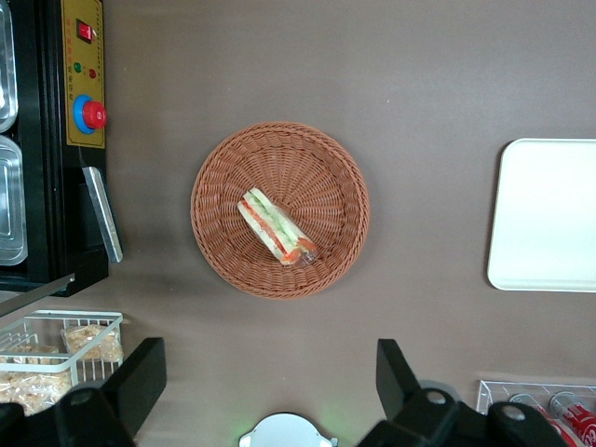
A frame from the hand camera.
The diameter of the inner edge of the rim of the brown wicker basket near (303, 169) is 275 mm.
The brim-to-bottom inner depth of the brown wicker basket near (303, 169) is 44 mm.
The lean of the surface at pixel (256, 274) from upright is 43 degrees.
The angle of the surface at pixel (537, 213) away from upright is 89 degrees.
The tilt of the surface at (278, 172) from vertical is 89 degrees.
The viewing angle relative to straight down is 11 degrees.
